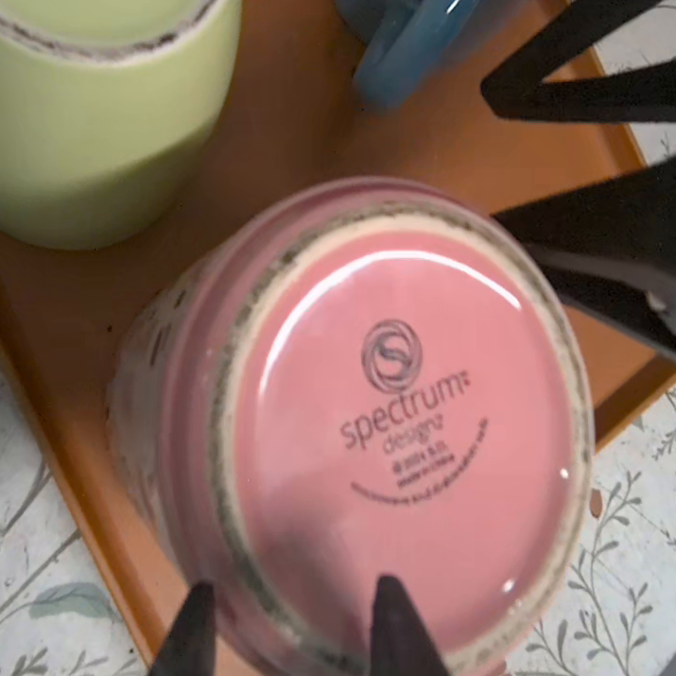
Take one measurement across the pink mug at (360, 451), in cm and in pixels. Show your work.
Physical span ≈ 7.8 cm
Endpoints: (182, 575), (561, 314)
Apparent span = √((561 - 182)² + (575 - 314)²) = 460 px
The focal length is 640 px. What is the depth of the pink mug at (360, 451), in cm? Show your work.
Distance = focal length · physical span / apparent span = 640 · 7.8 / 460 = 10.9 cm
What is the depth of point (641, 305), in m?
0.15
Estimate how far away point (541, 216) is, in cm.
14.3
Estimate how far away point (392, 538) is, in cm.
10.4
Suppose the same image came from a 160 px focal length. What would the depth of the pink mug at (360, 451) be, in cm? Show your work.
Distance = focal length · physical span / apparent span = 160 · 7.8 / 460 = 2.7 cm
